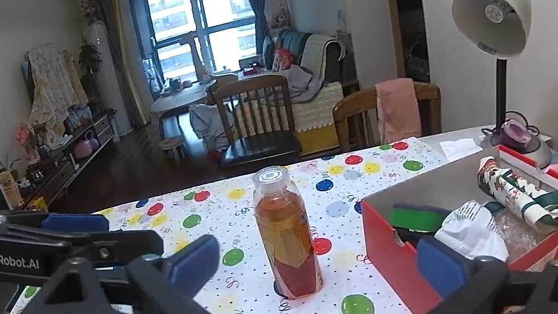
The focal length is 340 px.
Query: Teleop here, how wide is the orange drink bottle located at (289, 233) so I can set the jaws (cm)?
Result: about 6.3 centimeters
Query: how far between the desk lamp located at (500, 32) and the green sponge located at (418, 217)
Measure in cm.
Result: about 36.5 centimeters
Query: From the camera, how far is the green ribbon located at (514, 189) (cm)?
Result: about 37.8 centimeters
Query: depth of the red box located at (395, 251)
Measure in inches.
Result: about 15.8 inches
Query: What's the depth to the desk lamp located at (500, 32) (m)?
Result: about 0.500 meters
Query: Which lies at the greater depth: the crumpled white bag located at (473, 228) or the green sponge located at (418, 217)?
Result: the green sponge
